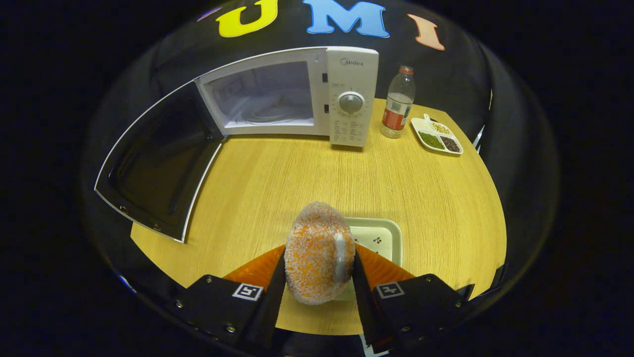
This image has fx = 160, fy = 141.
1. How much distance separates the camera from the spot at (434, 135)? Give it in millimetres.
The camera is 343 millimetres from the spot at (434, 135).
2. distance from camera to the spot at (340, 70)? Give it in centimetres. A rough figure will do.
I'd say 18 centimetres.
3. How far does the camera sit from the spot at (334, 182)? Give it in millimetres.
Approximately 290 millimetres.
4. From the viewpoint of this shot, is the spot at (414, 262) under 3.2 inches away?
No.
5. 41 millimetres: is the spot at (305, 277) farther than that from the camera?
Yes.
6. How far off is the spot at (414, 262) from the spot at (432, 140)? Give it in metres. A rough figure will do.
Approximately 0.35 metres.
